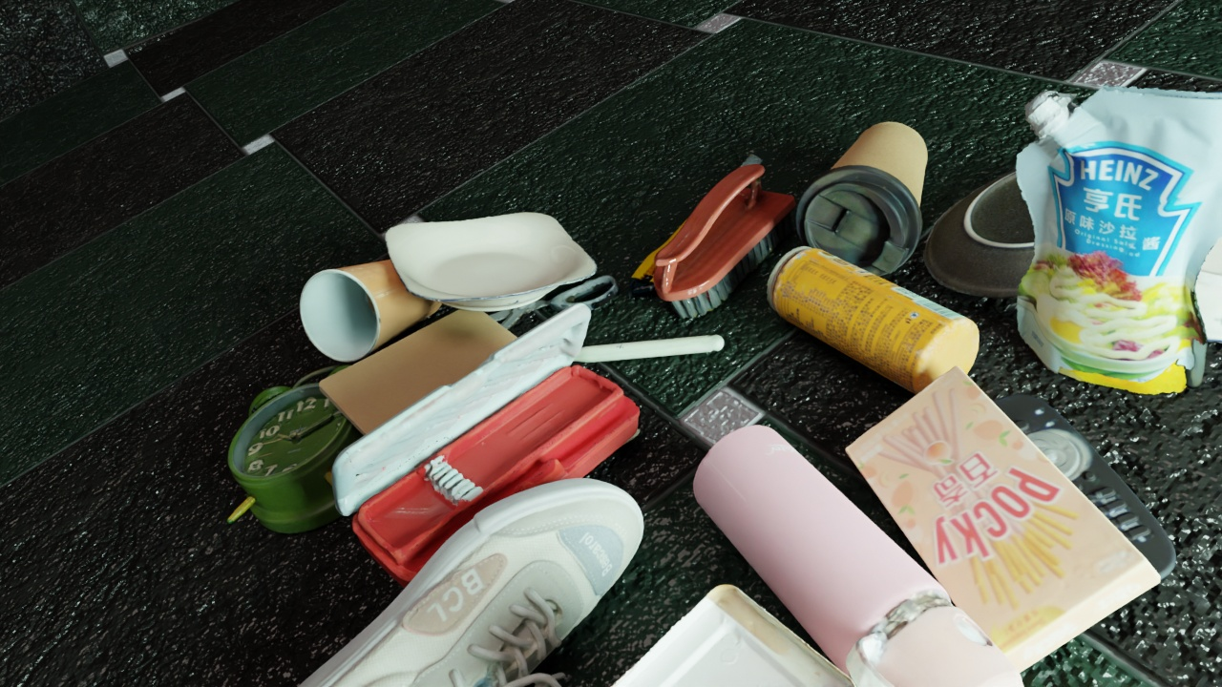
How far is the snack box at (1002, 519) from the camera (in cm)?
47.2
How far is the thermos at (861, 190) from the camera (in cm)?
68.9
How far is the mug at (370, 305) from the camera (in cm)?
76.8
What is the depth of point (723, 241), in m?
0.684
